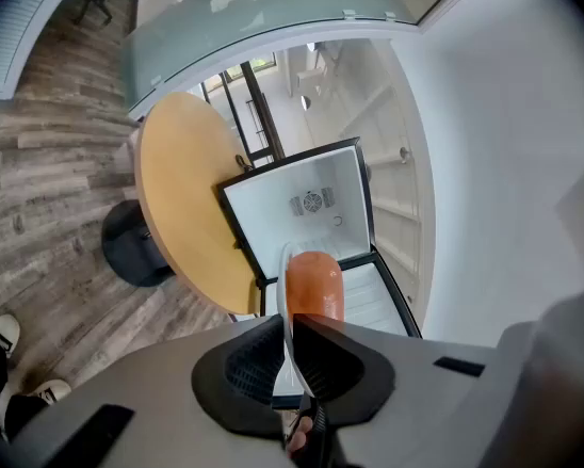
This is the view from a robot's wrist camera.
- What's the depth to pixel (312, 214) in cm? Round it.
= 72
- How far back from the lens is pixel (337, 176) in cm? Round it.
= 64
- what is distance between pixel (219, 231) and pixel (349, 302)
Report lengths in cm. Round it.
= 45
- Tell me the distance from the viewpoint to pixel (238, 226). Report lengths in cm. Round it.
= 52
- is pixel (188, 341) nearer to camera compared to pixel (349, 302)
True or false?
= True
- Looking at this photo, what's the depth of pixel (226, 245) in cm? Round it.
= 48
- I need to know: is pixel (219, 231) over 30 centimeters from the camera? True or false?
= True
